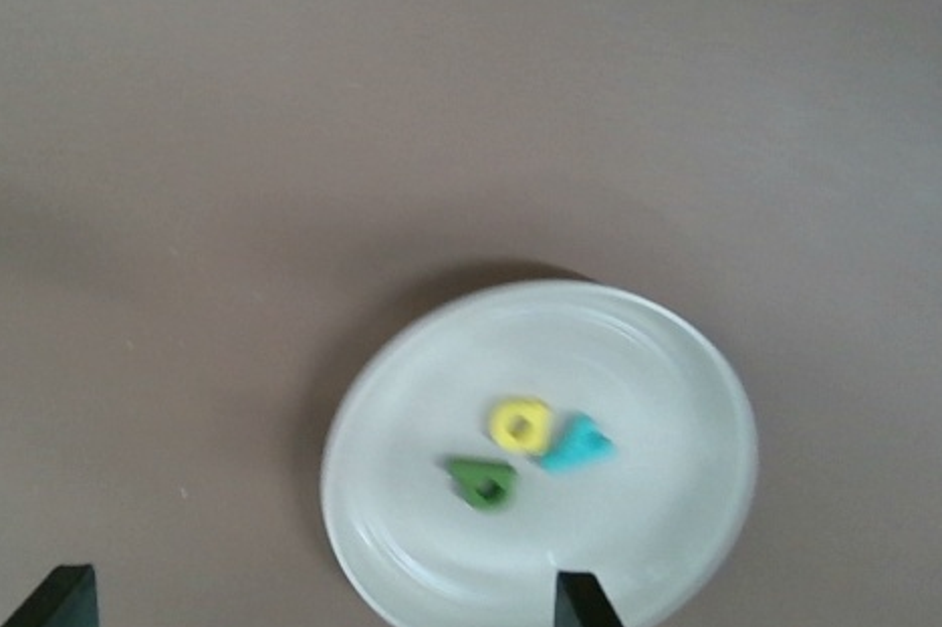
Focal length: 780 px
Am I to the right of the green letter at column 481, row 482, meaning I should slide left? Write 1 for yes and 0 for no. 0
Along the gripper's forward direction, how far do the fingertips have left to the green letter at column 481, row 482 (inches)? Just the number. 7.9
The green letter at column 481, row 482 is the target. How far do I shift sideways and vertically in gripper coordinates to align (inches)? 2.3 right / 1.9 down
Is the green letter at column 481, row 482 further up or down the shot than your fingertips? up
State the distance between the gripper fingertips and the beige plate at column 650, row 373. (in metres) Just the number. 0.236
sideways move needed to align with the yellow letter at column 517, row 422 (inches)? 2.9 right
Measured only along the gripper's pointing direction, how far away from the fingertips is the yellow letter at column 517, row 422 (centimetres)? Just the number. 19.9
